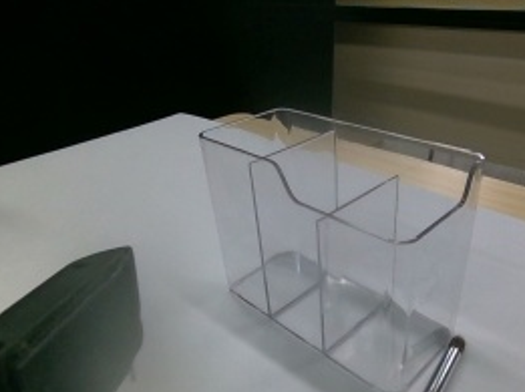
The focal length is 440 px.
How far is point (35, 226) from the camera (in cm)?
35.6
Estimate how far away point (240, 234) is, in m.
0.23
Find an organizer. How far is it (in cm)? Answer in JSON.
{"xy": [344, 240], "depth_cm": 17.1}
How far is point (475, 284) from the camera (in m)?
0.27
